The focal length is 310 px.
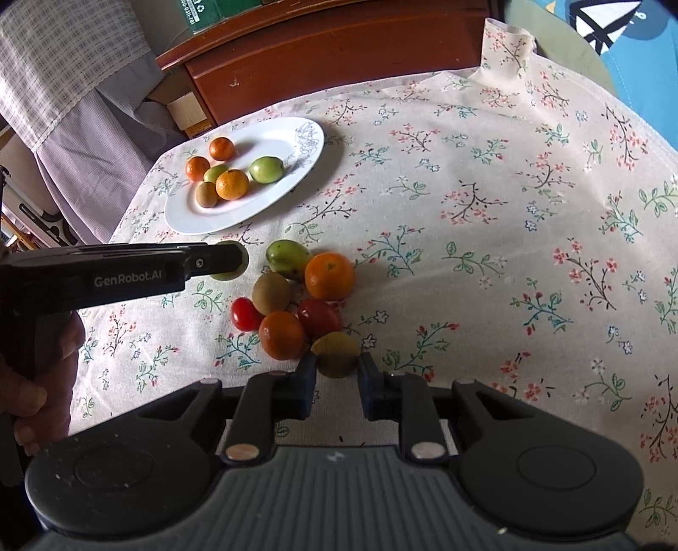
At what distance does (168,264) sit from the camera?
134 mm

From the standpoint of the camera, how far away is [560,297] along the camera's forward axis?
0.552 feet

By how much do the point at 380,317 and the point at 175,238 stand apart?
0.249 meters

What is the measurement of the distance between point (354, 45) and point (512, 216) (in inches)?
12.36

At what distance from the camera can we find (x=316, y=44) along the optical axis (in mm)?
332

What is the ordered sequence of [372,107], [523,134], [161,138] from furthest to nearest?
[161,138], [372,107], [523,134]

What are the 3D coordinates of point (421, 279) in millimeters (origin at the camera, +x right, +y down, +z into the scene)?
(59, -4, 207)

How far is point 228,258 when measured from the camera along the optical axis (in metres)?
0.180

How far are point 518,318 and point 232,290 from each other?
21.2 cm

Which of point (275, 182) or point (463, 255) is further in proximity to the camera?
point (275, 182)

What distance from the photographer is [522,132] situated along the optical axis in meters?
0.264

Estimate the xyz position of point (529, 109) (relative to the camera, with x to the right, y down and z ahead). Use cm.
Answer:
(23.3, -21.0, 28.2)

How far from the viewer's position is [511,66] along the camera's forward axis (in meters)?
0.278

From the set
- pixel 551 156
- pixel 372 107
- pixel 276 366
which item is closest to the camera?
pixel 276 366

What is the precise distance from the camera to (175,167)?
429 mm

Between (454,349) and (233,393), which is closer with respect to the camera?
(233,393)

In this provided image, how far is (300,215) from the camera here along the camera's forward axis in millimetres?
278

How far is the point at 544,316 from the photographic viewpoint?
164 millimetres

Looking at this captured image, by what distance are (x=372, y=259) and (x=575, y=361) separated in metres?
0.156

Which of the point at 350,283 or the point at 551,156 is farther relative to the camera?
the point at 551,156

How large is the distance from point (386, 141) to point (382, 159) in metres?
0.034

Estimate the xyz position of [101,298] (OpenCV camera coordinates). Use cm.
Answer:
(-9.7, 0.5, 10.5)
